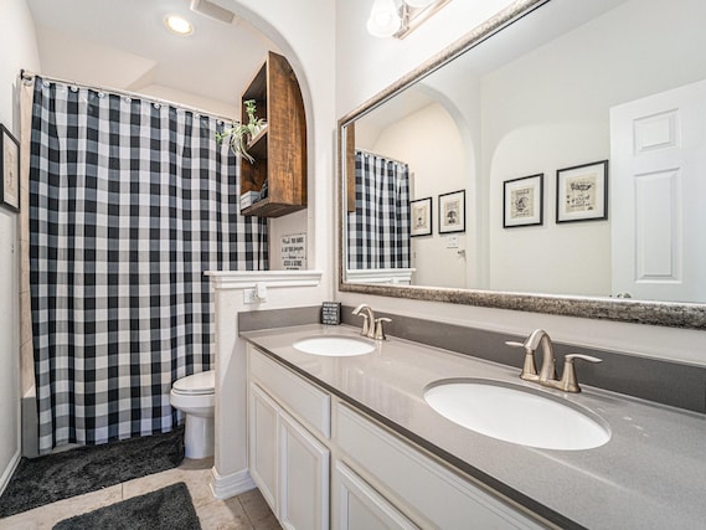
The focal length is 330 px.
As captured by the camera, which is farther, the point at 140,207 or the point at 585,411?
the point at 140,207

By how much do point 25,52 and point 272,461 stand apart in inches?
104

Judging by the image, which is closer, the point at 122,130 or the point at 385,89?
the point at 385,89

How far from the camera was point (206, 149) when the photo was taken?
2.40m

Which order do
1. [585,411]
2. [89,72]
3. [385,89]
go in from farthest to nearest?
[89,72]
[385,89]
[585,411]

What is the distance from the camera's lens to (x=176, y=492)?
5.38 feet

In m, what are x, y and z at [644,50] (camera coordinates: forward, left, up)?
(0.79, -0.68, 0.50)

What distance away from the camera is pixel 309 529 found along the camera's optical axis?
1.07m

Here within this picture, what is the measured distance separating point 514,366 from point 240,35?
250cm

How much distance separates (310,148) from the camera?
73.8 inches

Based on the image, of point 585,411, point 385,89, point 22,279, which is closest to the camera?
point 585,411

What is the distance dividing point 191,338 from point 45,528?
1.12 m

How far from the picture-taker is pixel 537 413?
838 millimetres

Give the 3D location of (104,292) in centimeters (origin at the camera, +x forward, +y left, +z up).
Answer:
(206, 155, -17)

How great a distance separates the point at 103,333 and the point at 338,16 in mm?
2364

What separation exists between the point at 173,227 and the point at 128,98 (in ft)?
2.81

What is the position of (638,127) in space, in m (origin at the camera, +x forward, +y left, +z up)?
(0.80, -0.68, 0.33)

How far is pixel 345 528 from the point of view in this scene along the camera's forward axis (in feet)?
2.97

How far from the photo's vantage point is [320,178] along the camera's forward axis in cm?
186

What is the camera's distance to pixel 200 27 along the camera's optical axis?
209 centimetres

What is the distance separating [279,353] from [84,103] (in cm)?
204

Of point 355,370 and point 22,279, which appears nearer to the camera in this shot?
point 355,370

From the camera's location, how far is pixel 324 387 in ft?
3.16
